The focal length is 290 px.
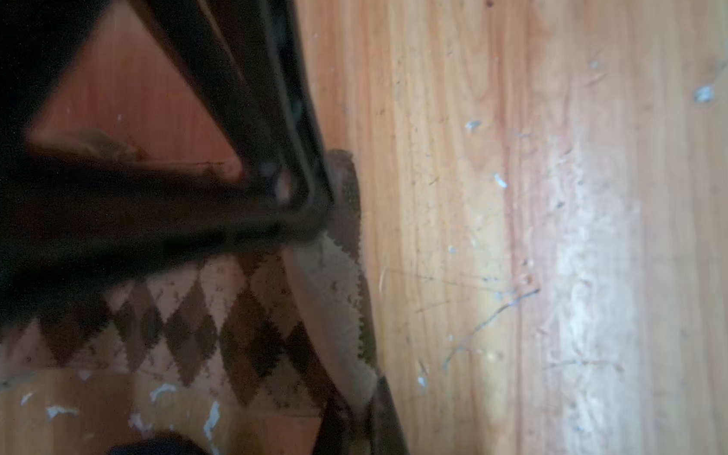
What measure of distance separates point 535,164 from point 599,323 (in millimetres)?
47

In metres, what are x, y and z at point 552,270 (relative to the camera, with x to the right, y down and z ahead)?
(0.056, 0.012, 0.089)

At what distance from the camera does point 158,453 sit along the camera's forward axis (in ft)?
0.356

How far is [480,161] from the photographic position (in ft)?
0.311

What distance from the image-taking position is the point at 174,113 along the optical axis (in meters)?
0.126

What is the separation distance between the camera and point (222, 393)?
114 millimetres

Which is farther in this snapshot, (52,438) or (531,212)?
(52,438)

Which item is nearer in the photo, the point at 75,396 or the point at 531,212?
the point at 531,212

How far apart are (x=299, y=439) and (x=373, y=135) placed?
0.350 feet

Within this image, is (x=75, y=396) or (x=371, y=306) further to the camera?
(x=75, y=396)

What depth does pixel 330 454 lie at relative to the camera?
0.213 ft

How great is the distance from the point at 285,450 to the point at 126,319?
88 millimetres

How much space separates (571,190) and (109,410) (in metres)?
0.203

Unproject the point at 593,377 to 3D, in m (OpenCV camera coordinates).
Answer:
(0.066, 0.040, 0.086)

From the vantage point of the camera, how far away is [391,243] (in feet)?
0.330

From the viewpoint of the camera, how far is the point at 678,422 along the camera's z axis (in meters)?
0.081

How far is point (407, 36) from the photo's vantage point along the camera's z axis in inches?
4.02

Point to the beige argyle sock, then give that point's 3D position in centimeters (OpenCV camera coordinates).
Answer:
(221,317), at (-5.7, 3.4, 11.5)
